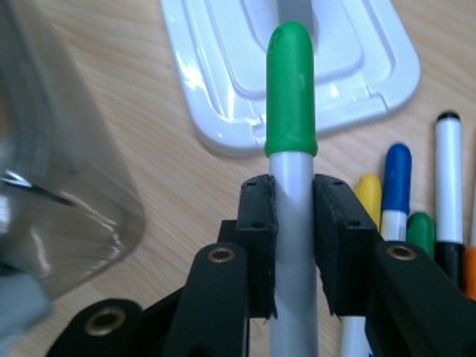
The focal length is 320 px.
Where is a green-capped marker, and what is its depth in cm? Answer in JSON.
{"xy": [290, 137], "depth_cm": 10.3}
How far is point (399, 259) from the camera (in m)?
0.07
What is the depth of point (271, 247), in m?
0.08
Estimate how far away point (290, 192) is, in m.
0.10
